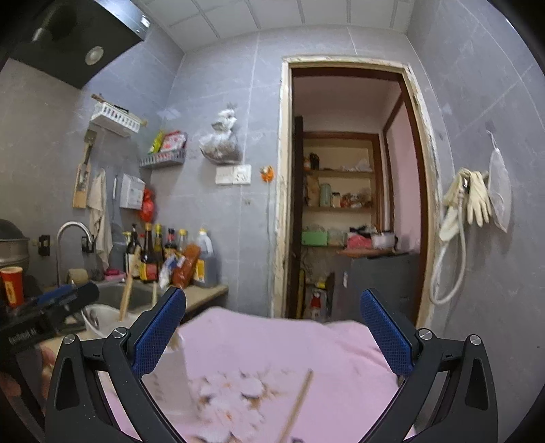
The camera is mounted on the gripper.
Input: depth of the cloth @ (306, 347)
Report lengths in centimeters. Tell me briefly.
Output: Looking through the camera, the cloth @ (306, 347) is about 40.1 centimeters away.
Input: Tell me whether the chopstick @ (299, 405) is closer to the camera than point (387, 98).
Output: Yes
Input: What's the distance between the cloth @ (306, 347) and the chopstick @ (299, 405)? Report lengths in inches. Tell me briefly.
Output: distance from the cloth @ (306, 347) to the chopstick @ (299, 405) is roughly 7.1 inches
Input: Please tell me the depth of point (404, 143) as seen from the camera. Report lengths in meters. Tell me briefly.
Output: The z-distance from the camera to point (404, 143) is 1.334 meters.
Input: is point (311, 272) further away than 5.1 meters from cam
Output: No
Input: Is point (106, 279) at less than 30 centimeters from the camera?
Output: No
